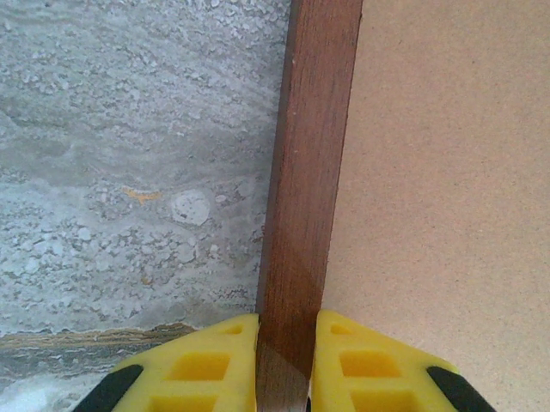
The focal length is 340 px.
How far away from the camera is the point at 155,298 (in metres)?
0.096

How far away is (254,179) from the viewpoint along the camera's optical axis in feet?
0.317

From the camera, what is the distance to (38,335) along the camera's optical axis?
0.303 feet

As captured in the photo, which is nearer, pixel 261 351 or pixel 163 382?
pixel 163 382

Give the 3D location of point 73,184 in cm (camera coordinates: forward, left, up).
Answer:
(8.9, 5.5, 0.6)

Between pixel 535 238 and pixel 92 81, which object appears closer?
pixel 92 81

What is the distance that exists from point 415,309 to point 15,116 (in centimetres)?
12.8

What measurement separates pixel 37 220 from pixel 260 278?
0.062 metres

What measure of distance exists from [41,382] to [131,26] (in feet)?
0.332

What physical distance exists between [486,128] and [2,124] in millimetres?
138

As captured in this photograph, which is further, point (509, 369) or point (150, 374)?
point (509, 369)

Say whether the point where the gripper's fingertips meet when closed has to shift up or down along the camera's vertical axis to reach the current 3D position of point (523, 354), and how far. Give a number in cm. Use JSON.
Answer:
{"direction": "down", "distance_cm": 1.8}

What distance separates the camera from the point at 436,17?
0.323ft

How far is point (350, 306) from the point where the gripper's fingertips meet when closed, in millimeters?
24

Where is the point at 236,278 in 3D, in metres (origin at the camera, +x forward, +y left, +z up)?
(0.099, 0.012, -0.021)

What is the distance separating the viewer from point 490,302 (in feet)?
0.374

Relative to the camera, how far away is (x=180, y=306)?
98mm

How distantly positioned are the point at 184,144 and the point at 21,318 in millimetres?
65

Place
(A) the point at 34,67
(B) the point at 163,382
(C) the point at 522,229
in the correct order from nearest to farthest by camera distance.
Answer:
(B) the point at 163,382
(A) the point at 34,67
(C) the point at 522,229

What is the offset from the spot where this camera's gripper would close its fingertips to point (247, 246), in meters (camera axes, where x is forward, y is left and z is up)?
(0.006, 0.011, 0.023)

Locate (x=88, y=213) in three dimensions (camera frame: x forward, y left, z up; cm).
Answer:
(9.1, 5.2, -0.2)

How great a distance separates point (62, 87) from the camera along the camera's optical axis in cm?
8.6

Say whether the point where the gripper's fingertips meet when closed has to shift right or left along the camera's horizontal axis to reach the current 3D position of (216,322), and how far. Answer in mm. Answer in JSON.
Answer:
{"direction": "left", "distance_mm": 20}

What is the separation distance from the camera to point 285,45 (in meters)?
0.094

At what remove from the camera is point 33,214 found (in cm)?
8.9

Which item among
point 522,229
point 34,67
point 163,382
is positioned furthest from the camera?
point 522,229
